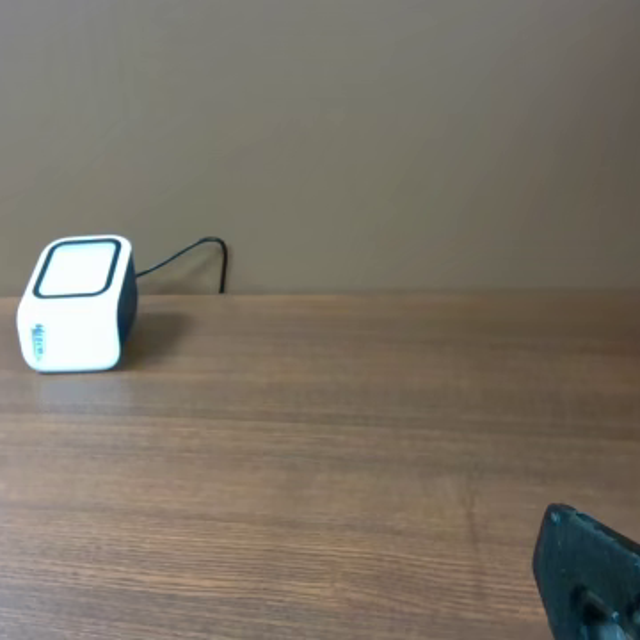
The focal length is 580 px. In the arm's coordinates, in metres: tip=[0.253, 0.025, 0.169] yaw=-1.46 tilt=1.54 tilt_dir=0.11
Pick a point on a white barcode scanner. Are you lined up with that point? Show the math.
White barcode scanner: pixel (79, 299)
Spot straight below the gripper: below the image
Gap right in the image ≈ -0.163 m
Gap up in the image ≈ 0.378 m
Image right, in the arm's axes = (cos(yaw), sin(yaw)) = (cos(-1.46), sin(-1.46)) = (0.111, -0.994)
Image up, in the arm's axes = (-sin(yaw), cos(yaw)) = (0.994, 0.111)
Move = gap right * image right + gap up * image up = -0.163 * (0.111, -0.994) + 0.378 * (0.994, 0.111) = (0.358, 0.204) m
Target = tip + move = (0.253, 0.025) + (0.358, 0.204) = (0.611, 0.229) m
Length of the move = sqrt(0.358^2 + 0.204^2) = 0.412 m
Lined up (within 0.02 m)? 0.412 >= 0.02, so no
